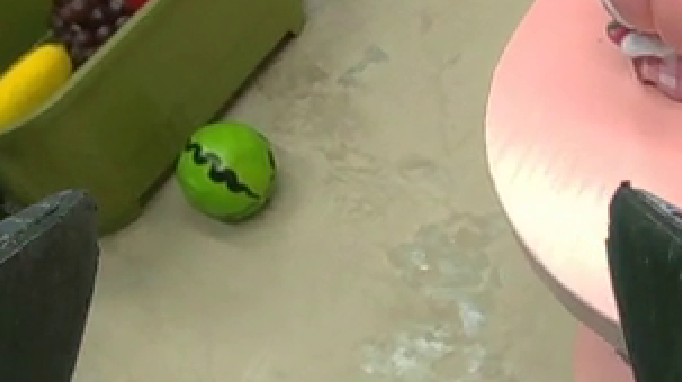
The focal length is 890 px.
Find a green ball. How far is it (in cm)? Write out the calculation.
Position in the image: (226, 165)
Edges: (212, 217), (243, 123)
Size in the image = sqrt((243 - 212)**2 + (217 - 123)**2) = 99 px
True size ~ 8.1 cm
Distance = focal length * true size / size in the image = 890 * 8.1 / 99 = 72.8 cm
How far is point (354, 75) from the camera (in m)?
0.842
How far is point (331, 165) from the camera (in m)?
0.772
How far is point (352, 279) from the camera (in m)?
0.683
